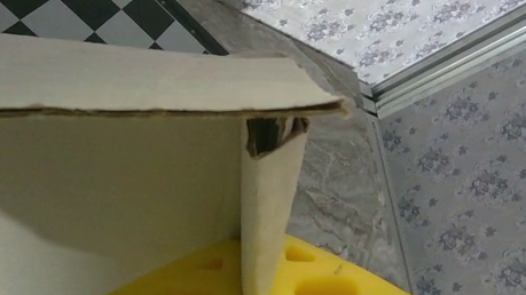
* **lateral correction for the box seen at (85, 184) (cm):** 4 left
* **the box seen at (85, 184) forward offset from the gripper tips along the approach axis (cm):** 2
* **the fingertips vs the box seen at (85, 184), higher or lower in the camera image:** lower
